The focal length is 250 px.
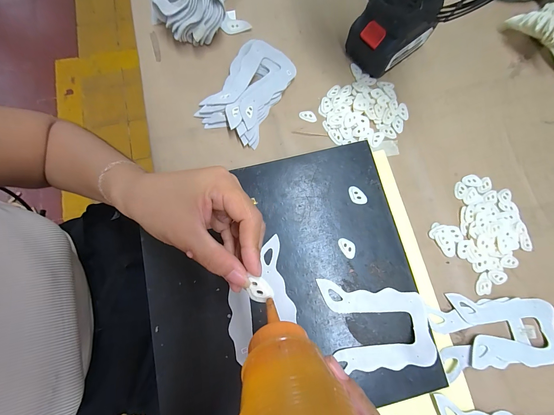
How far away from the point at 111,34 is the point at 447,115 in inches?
61.21

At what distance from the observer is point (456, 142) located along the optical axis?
0.364 meters

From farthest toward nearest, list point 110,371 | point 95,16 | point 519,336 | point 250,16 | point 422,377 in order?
point 95,16 → point 250,16 → point 110,371 → point 519,336 → point 422,377

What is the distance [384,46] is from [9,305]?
0.477 m

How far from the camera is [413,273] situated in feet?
0.983

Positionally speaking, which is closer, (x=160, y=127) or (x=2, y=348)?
(x=2, y=348)

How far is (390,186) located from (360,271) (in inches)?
4.76

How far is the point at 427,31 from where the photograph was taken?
36.1cm

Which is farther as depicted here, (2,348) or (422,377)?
(422,377)

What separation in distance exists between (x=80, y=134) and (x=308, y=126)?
0.920 ft

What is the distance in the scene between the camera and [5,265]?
19.5 cm

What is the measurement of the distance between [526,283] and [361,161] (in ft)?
0.845

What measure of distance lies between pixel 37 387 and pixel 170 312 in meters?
0.112

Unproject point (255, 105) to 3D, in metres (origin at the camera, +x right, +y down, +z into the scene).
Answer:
(-0.029, -0.143, 0.353)

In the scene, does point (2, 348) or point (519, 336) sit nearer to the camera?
point (2, 348)

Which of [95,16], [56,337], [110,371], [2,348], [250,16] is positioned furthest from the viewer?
[95,16]

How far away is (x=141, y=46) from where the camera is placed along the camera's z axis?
0.376 metres

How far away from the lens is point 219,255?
0.176m

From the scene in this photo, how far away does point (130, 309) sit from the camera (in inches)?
13.34

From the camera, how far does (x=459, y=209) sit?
338mm

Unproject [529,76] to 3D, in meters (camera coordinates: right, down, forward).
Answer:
(0.393, -0.204, 0.394)

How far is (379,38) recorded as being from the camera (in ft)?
1.097

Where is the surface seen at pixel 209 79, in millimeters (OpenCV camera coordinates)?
(-102, -193, 380)
